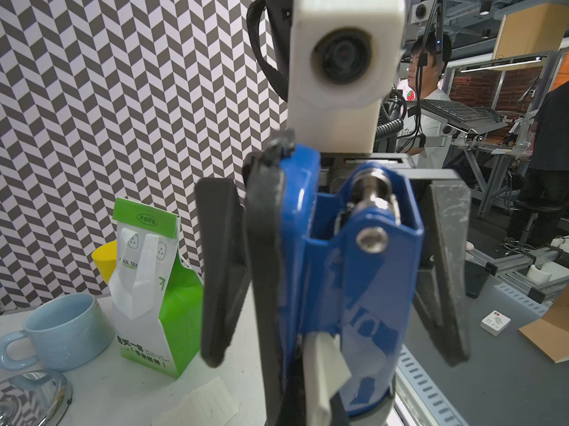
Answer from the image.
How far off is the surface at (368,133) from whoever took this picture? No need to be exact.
approx. 14cm
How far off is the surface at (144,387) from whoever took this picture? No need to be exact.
approx. 39cm
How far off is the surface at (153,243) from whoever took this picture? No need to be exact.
approx. 35cm
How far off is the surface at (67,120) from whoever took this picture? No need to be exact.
approx. 52cm
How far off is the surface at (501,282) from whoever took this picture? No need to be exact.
approx. 58cm
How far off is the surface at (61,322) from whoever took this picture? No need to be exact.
approx. 46cm
